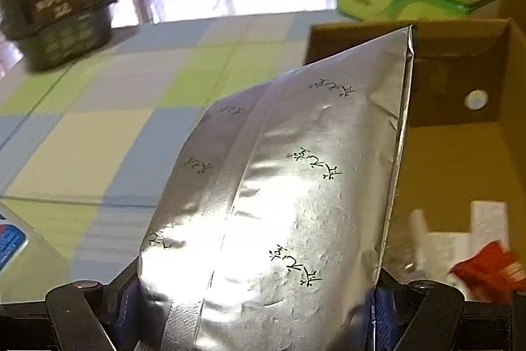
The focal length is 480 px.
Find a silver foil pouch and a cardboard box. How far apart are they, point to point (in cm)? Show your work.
Silver foil pouch: at (267, 231), depth ≈ 11.4 cm
Cardboard box: at (523, 150), depth ≈ 41.7 cm
Offset across the image ≈ 26.2 cm
Depth offset = 41.7 − 11.4 = 30.3 cm
Distance = √(offset across the image² + depth offset²) = √(26.2² + 30.3²) = 40.1 cm
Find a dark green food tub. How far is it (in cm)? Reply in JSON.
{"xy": [54, 6], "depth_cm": 72.0}
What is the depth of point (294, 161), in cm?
12.4
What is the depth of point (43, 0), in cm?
70.7
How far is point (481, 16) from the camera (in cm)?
58.0
